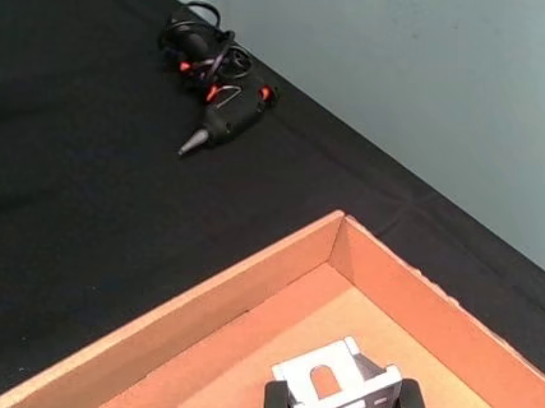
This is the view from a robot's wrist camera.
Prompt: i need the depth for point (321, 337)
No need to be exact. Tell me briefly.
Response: It's about 268 mm away.

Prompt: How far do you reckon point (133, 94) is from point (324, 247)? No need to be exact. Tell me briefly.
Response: roughly 212 mm

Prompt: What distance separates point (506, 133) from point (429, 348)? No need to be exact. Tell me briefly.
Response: About 435 mm.

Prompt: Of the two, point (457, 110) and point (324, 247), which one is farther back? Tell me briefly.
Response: Point (457, 110) lies farther out.

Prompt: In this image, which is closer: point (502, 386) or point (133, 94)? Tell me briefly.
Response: Pretty sure it's point (502, 386).

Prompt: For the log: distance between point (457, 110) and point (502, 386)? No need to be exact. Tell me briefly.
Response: Approximately 483 mm.

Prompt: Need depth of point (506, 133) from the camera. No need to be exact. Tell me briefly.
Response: Estimated at 616 mm.

